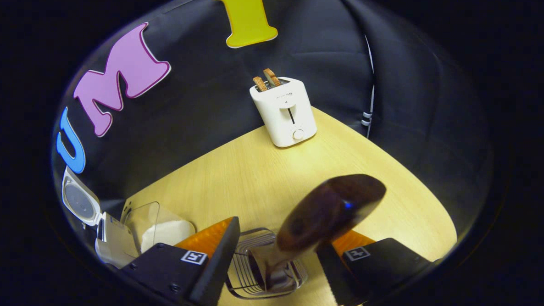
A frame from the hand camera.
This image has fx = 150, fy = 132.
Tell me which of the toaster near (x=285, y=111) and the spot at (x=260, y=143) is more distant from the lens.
spot at (x=260, y=143)
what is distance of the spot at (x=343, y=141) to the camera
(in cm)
32.7
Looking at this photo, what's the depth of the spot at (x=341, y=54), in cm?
34.6
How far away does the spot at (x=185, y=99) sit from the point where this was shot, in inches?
13.7
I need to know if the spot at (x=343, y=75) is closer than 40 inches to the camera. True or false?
true
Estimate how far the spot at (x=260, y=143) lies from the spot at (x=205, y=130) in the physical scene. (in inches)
7.6
